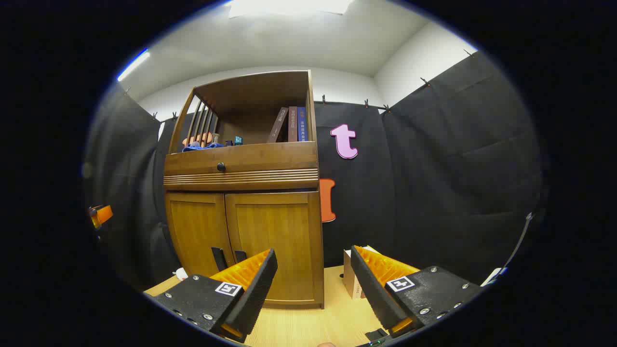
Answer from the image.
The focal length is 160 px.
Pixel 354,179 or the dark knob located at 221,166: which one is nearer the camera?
the dark knob located at 221,166
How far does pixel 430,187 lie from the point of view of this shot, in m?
0.774 meters
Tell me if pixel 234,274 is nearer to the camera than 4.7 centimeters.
no
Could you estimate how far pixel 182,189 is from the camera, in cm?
39.6 centimeters
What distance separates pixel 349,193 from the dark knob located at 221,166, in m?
0.867 meters
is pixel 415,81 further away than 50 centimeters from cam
yes
